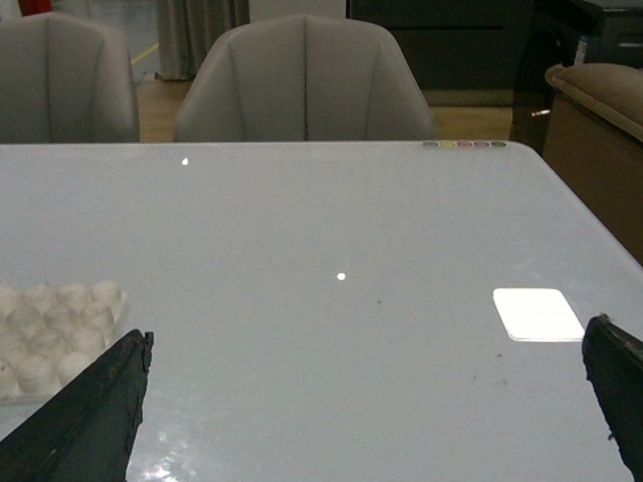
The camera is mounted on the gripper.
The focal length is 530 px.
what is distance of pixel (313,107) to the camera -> 100.6 centimetres.
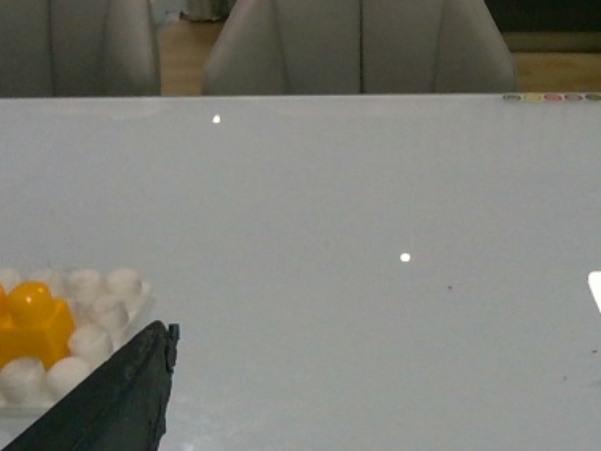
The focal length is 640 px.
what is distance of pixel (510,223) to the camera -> 59.7 centimetres.
